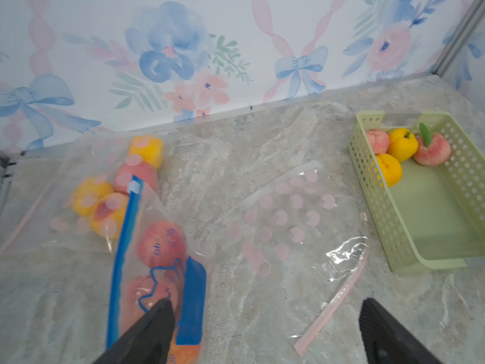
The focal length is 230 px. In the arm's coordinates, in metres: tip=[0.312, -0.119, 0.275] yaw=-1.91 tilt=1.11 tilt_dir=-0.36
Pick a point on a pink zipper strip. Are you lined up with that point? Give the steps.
Pink zipper strip: at (331, 305)
Where the gripper would land, going straight down: (258, 343)
Offset right in the picture ~ 0.107 m
Offset up in the picture ~ 0.044 m
Picture right, in the arm's axes = (cos(yaw), sin(yaw)) = (cos(-1.91), sin(-1.91)) = (-0.333, -0.943)
Picture up, in the arm's axes = (-sin(yaw), cos(yaw)) = (0.943, -0.333)
Move = offset right * picture right + offset up * picture up = 0.107 * (-0.333, -0.943) + 0.044 * (0.943, -0.333) = (0.006, -0.116) m
Goal = tip + move = (0.312, -0.119) + (0.006, -0.116) = (0.318, -0.235) m
Length of the move = sqrt(0.006**2 + (-0.116)**2) = 0.116 m
Lined up (within 0.02 m)? 0.116 >= 0.02, so no
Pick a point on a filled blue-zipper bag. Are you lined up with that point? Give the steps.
Filled blue-zipper bag: at (159, 243)
Where the gripper would land, going straight down: (258, 343)
Offset right in the picture ~ -0.119 m
Offset up in the picture ~ 0.086 m
Picture right, in the arm's axes = (cos(yaw), sin(yaw)) = (cos(-1.91), sin(-1.91)) = (-0.333, -0.943)
Picture up, in the arm's axes = (-sin(yaw), cos(yaw)) = (0.943, -0.333)
Move = offset right * picture right + offset up * picture up = -0.119 * (-0.333, -0.943) + 0.086 * (0.943, -0.333) = (0.121, 0.084) m
Goal = tip + move = (0.312, -0.119) + (0.121, 0.084) = (0.433, -0.035) m
Length of the move = sqrt(0.121**2 + 0.084**2) = 0.147 m
Lined up (within 0.02 m)? 0.147 >= 0.02, so no
